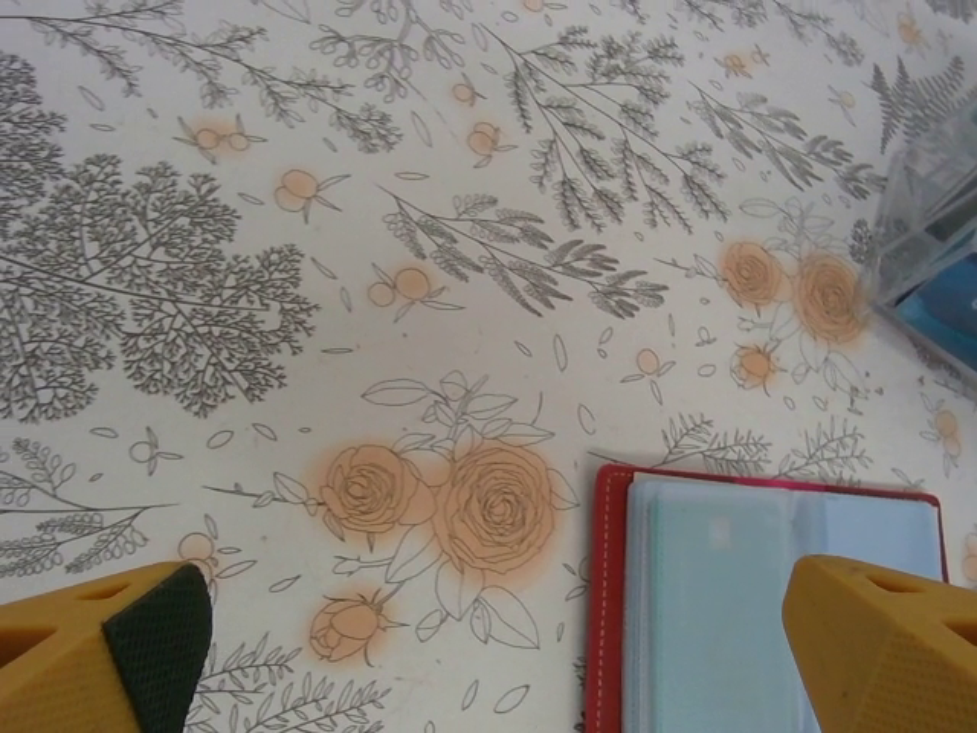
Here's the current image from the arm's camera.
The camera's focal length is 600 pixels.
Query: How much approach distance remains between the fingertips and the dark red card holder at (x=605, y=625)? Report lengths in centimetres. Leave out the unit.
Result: 6.6
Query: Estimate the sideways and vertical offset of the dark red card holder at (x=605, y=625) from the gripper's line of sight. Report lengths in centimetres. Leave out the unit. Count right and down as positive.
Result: [3.6, 8.3]
